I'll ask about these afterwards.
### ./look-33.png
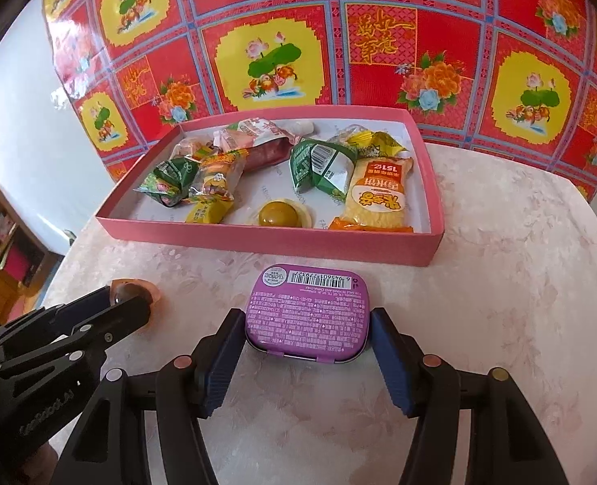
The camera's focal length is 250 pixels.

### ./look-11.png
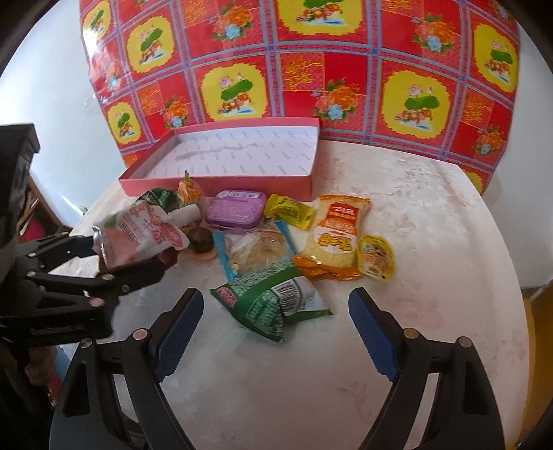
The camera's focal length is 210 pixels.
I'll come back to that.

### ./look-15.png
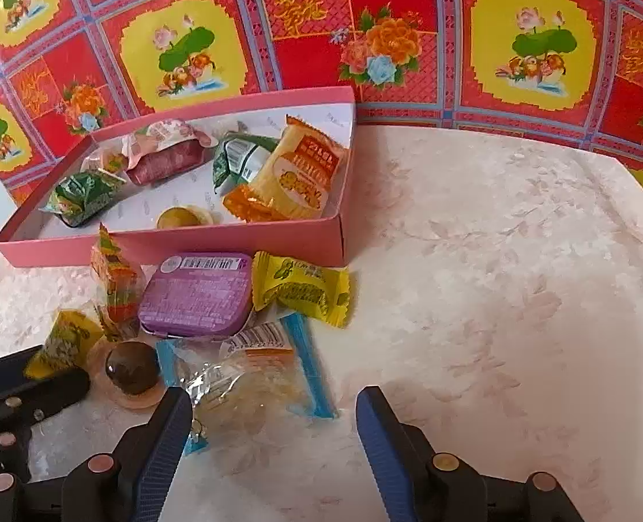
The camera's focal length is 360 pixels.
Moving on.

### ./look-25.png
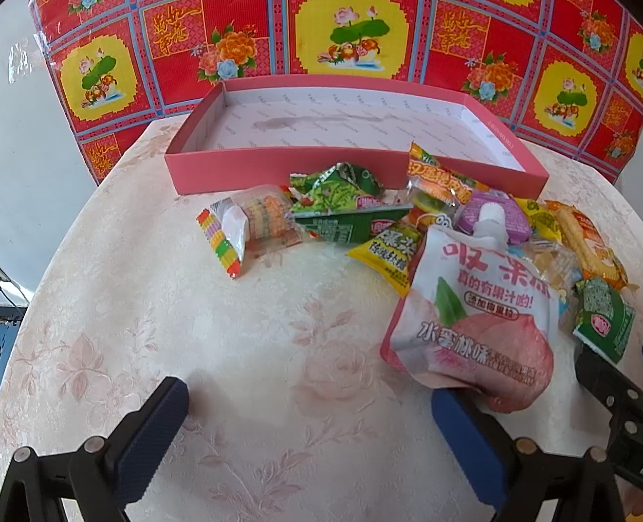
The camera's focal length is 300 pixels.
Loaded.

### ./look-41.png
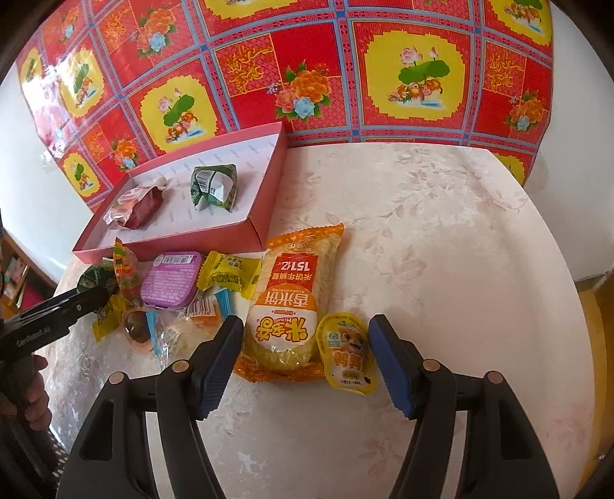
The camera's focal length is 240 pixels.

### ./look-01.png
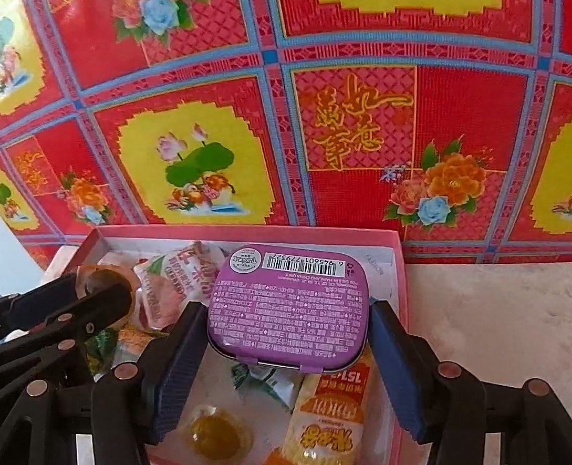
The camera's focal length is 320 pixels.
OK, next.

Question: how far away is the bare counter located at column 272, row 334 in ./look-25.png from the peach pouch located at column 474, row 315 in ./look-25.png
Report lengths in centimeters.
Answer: They're about 8.2 centimeters apart.

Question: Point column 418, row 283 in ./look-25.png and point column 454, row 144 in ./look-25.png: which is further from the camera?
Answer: I think point column 454, row 144 in ./look-25.png.

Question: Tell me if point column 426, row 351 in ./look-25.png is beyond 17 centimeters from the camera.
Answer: nope

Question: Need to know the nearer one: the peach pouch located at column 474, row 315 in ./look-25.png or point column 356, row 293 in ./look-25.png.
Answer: I'd say the peach pouch located at column 474, row 315 in ./look-25.png.

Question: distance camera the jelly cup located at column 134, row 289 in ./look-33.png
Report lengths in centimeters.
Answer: Maybe 13.2 centimeters.

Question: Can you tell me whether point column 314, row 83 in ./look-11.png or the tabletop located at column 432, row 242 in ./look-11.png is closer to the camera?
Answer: The tabletop located at column 432, row 242 in ./look-11.png, I think.

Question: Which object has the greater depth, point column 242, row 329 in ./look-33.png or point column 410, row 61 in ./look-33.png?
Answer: Probably point column 410, row 61 in ./look-33.png.

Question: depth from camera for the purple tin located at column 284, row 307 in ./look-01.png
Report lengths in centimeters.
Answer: Its depth is about 11.0 centimeters.

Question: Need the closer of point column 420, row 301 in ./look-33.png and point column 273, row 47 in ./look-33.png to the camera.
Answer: Going with point column 420, row 301 in ./look-33.png.

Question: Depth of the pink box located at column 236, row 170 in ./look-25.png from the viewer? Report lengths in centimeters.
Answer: Roughly 17.6 centimeters from the viewpoint.

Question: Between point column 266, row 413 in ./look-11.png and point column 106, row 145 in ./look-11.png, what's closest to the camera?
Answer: Point column 266, row 413 in ./look-11.png, it seems.

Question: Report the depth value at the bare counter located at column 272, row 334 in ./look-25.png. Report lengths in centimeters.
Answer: Depth: 12.3 centimeters.

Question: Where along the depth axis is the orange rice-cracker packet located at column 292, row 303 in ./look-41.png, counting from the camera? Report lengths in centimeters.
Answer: Roughly 11.6 centimeters from the viewpoint.

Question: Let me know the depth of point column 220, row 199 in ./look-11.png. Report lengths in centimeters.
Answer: About 20.4 centimeters.

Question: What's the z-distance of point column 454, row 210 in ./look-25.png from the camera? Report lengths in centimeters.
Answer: I'd estimate 14.6 centimeters.

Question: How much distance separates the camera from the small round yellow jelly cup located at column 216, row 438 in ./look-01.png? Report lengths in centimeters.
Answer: 14.8 centimeters, roughly.

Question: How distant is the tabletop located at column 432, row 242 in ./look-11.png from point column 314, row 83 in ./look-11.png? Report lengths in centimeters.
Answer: It comes to 26.2 centimeters.

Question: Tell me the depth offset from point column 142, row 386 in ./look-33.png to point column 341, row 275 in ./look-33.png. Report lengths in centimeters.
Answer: About 5.9 centimeters further away.

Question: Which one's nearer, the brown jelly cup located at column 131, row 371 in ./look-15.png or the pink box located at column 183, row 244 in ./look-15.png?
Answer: the brown jelly cup

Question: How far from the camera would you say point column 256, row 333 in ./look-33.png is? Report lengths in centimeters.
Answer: Its depth is about 10.5 centimeters.

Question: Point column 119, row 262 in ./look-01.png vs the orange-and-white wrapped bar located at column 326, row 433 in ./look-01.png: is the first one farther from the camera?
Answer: yep

